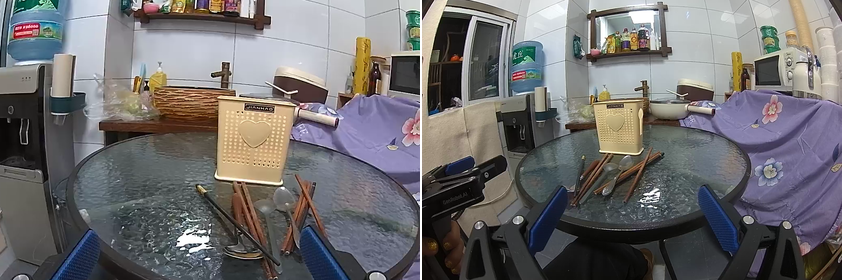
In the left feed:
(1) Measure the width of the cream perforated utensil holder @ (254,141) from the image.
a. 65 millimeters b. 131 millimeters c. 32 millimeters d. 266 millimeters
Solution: b.
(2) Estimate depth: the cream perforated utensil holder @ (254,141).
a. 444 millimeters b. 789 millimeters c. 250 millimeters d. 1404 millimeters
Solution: a.
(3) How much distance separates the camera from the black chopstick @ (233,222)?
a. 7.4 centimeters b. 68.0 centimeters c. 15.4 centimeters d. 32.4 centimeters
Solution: d.
